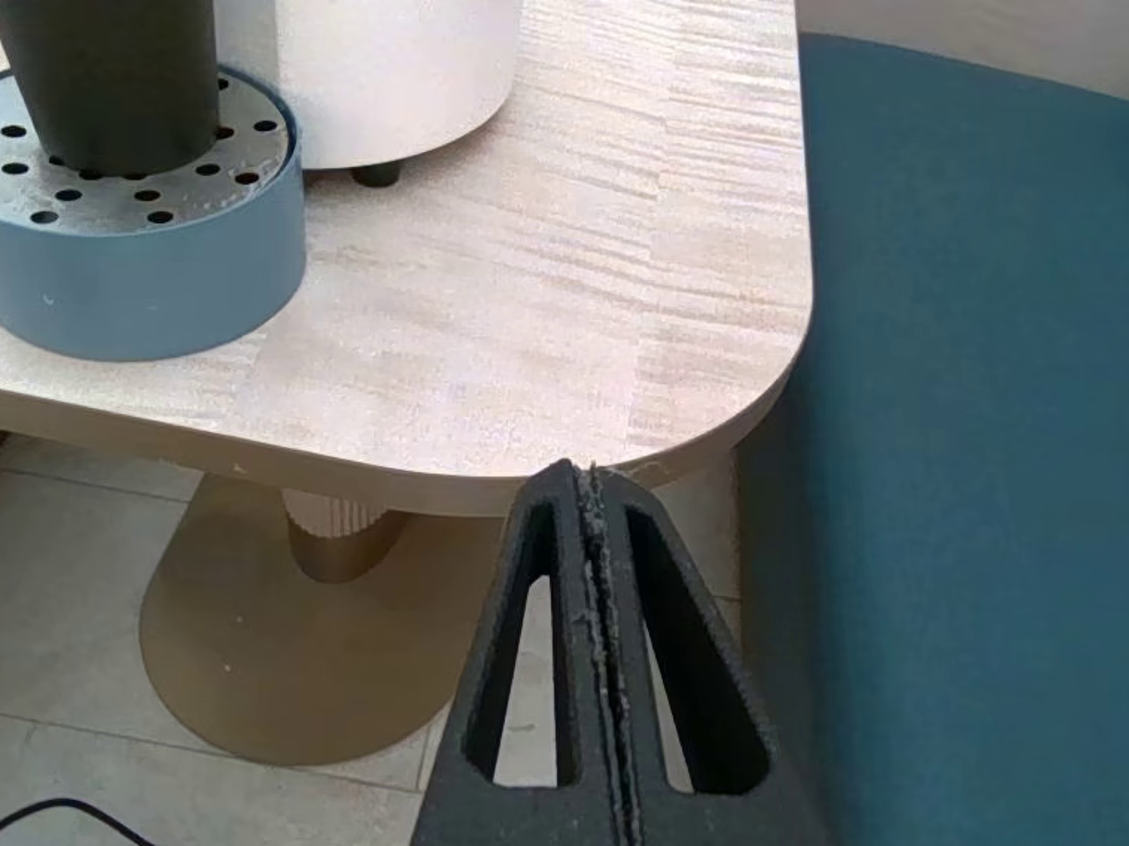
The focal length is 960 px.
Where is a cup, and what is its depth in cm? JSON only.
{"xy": [103, 75], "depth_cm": 28.8}
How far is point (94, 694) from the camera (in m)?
1.037
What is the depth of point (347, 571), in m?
1.145
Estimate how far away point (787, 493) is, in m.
0.859
